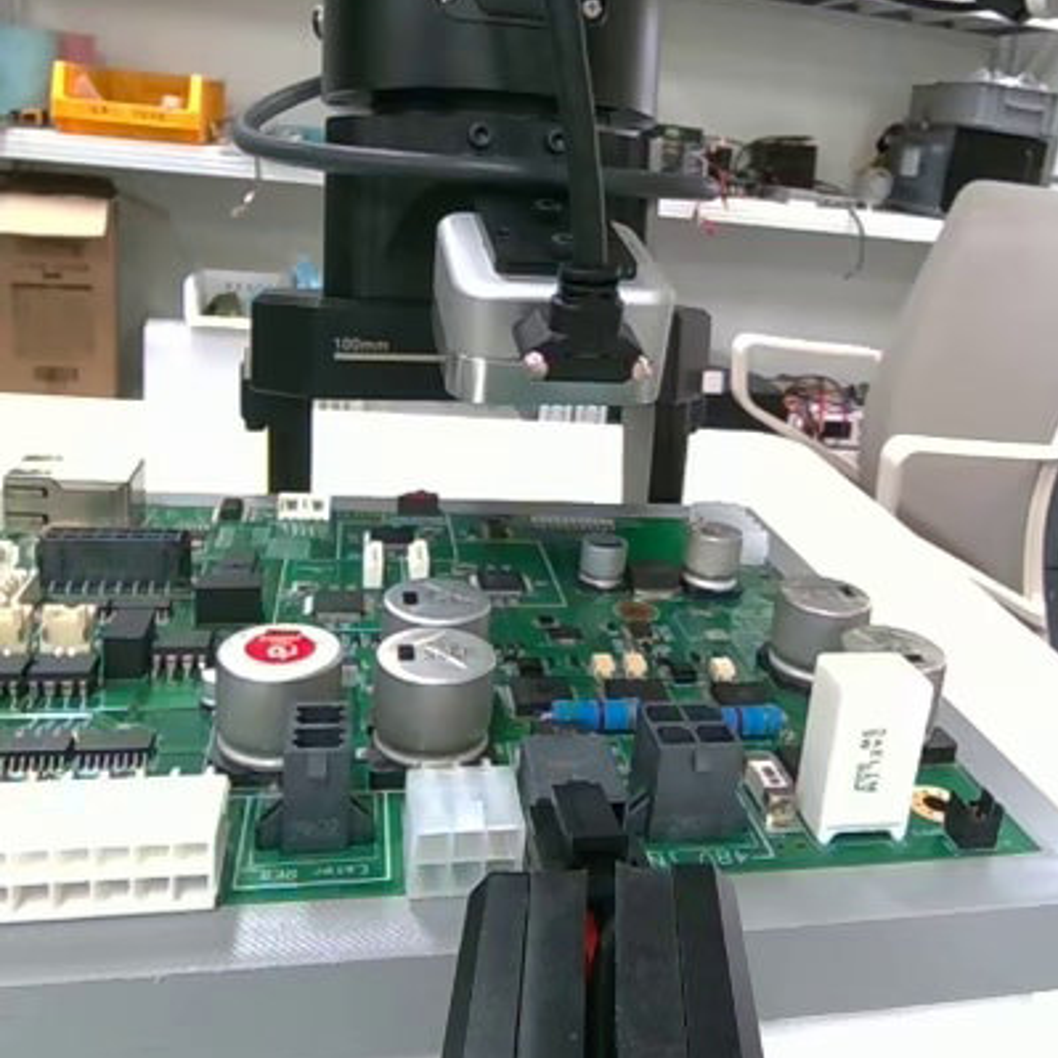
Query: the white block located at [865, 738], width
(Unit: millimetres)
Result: Best guess: 17 millimetres.
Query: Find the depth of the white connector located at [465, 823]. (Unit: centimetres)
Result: It's 13.9 centimetres away.
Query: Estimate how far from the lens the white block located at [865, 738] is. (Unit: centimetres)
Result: Around 15.6 centimetres.
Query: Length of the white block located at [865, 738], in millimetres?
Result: Somewhere around 29 millimetres.
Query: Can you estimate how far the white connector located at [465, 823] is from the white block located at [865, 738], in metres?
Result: 0.060 metres
